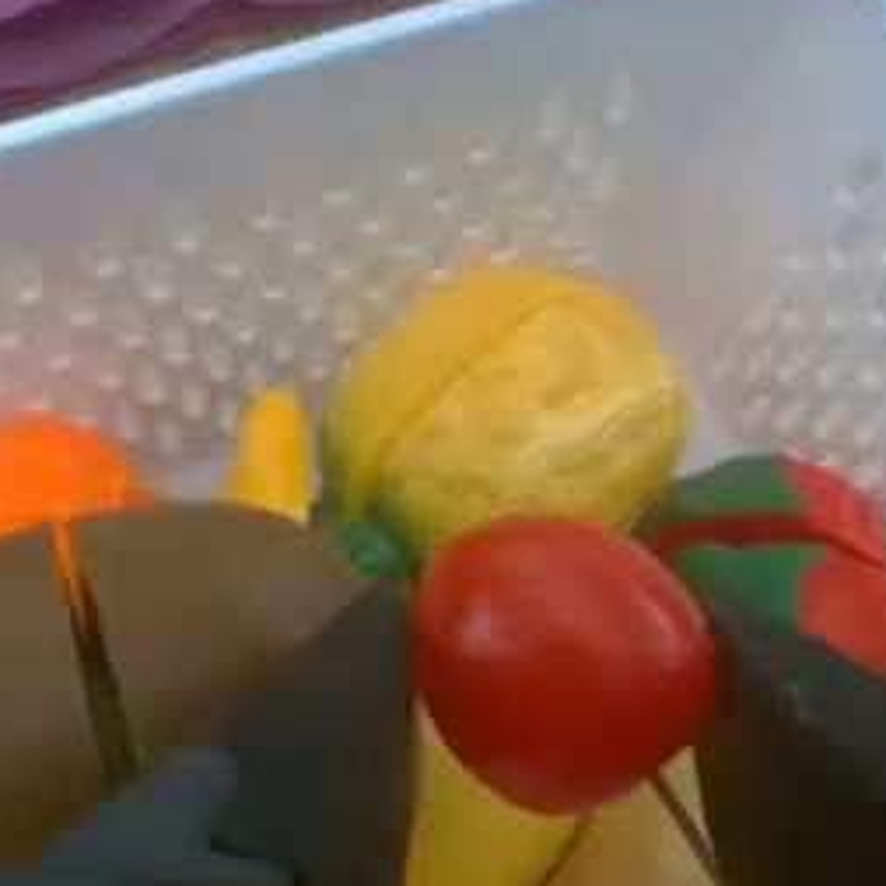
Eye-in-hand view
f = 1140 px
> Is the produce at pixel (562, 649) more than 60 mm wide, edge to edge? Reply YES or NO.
NO.
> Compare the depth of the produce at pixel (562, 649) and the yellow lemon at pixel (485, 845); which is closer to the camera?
The produce is closer.
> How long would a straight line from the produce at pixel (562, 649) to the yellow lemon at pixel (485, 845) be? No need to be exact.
The distance is about 0.07 m.
